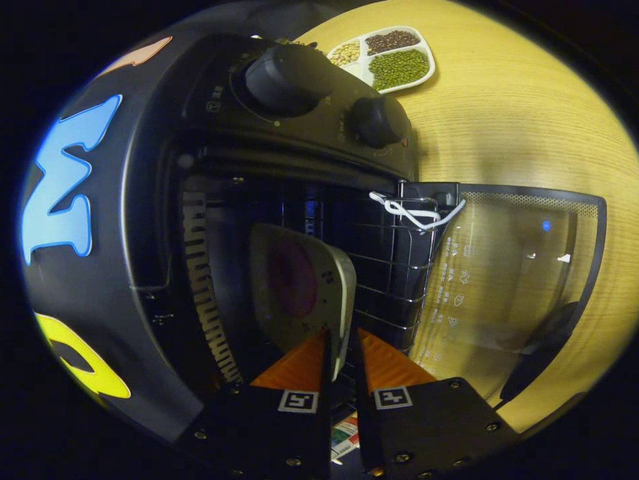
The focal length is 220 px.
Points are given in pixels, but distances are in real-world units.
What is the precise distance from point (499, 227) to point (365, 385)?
0.149 meters

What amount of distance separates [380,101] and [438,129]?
3.72 inches

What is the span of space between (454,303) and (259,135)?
193 mm

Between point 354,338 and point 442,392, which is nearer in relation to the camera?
point 442,392

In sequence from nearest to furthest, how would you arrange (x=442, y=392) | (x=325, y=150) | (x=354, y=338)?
(x=442, y=392)
(x=325, y=150)
(x=354, y=338)

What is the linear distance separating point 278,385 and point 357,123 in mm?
141

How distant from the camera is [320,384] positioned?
70mm

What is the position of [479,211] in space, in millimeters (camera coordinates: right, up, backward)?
(120, 26, -126)

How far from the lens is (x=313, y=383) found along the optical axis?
71 mm

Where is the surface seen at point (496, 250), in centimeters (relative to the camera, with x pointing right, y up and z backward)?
(13.4, -0.8, -12.1)

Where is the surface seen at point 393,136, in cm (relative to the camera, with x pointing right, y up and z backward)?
(3.6, 5.9, -9.1)

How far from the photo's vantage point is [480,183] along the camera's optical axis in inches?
4.92

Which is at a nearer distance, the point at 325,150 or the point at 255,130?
the point at 255,130

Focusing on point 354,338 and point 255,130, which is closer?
point 255,130

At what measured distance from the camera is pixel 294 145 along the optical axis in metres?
0.072

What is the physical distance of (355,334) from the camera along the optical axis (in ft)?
0.410

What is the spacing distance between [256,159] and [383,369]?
0.112 m

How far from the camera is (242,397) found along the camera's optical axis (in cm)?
5.2

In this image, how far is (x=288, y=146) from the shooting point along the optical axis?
0.071 meters

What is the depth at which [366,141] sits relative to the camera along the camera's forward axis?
0.320 ft

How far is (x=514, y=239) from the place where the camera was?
0.356ft

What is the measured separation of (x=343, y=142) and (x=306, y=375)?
12.1cm

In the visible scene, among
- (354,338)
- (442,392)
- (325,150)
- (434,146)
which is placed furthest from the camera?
(434,146)
